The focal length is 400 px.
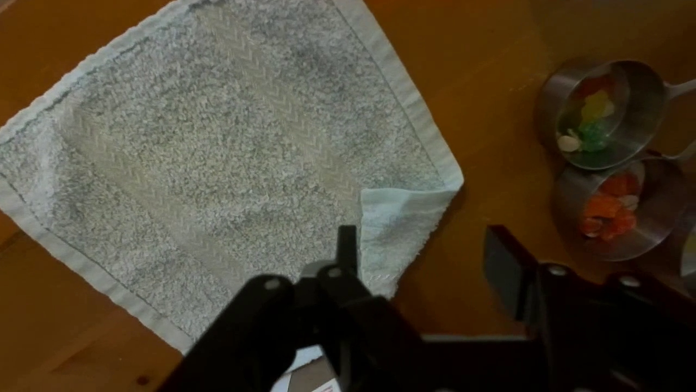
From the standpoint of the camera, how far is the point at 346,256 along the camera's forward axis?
13.6cm

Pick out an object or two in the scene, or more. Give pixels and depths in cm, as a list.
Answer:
- brown plank-wood counter (492, 130): 24.7 cm

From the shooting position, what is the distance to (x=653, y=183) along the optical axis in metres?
0.268

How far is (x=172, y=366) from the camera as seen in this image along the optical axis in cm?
28.8

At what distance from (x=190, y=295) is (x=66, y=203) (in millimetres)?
91

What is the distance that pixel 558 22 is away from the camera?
225 mm

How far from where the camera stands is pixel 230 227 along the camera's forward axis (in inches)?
9.74

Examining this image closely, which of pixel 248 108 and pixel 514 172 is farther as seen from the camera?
pixel 514 172

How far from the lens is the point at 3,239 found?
23.5 centimetres

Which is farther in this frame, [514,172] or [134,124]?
[514,172]

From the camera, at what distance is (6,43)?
0.197 metres

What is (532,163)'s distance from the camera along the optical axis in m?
0.262

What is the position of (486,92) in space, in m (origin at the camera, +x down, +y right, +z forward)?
(-0.063, 0.080, 0.236)

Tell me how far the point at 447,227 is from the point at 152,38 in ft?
0.672

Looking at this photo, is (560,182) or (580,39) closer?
(580,39)

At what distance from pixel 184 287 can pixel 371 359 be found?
0.695 feet

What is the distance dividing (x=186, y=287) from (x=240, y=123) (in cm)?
11.6

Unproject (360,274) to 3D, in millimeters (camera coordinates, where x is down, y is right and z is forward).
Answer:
(52, 6, 272)
